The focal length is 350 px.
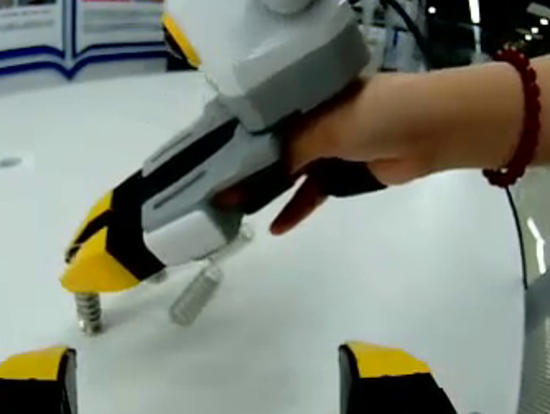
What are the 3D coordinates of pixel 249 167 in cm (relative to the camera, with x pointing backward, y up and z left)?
(-12.7, 1.4, 0.9)

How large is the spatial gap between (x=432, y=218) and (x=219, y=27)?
366 mm

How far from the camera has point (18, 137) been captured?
1.529 feet

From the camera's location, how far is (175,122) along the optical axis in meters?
0.618

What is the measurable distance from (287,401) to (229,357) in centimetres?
4.5

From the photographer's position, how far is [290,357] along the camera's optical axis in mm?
203

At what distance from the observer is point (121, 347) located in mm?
184

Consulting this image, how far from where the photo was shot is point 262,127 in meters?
0.127

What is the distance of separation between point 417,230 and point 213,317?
0.825ft

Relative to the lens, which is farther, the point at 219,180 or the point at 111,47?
the point at 111,47

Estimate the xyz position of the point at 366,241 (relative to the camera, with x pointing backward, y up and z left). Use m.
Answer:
(-0.336, -0.034, -0.091)

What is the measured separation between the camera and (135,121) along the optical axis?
0.599 m

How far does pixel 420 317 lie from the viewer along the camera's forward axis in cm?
24.7

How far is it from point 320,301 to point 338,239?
9.1cm

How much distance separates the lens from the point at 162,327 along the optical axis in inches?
8.10

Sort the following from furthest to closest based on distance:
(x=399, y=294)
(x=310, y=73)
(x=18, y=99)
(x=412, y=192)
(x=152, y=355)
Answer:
1. (x=18, y=99)
2. (x=412, y=192)
3. (x=399, y=294)
4. (x=152, y=355)
5. (x=310, y=73)

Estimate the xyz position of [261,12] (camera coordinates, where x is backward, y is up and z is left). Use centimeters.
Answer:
(-10.8, 6.7, 0.2)

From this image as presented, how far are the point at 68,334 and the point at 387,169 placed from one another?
205 mm

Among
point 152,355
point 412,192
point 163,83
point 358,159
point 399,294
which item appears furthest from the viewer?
point 163,83

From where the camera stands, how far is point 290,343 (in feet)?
0.696

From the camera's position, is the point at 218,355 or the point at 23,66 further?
the point at 23,66

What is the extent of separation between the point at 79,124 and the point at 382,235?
539 mm

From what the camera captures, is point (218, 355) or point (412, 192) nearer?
point (218, 355)
